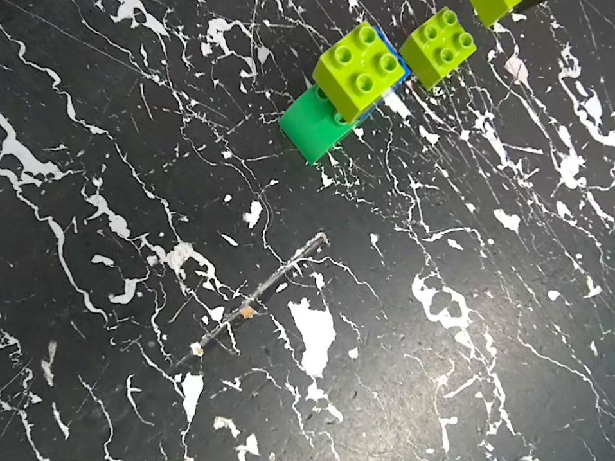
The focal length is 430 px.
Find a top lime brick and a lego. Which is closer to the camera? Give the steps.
Top lime brick: pixel (358, 70), depth ≈ 20.8 cm
Lego: pixel (436, 49), depth ≈ 23.8 cm
Compare the depths: 20.8 < 23.8
Closer to the camera: top lime brick
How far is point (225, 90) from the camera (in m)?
0.256
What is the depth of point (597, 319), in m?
0.283
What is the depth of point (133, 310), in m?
0.234
